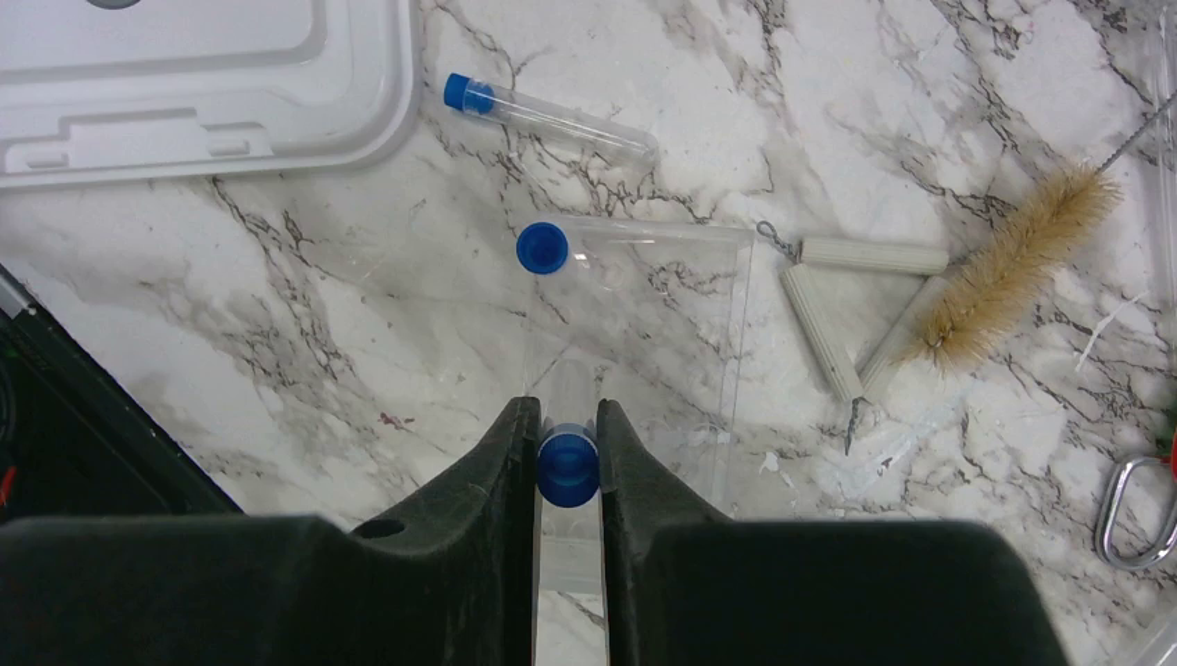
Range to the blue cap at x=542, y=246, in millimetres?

About 157 mm from the camera.

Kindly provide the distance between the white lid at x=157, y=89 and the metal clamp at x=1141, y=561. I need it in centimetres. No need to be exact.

I get 42 cm.

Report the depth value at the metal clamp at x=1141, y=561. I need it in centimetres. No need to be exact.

Its depth is about 23 cm.

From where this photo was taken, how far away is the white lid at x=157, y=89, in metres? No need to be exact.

I'd say 0.23 m.

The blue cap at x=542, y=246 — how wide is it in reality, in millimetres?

14 mm or so.

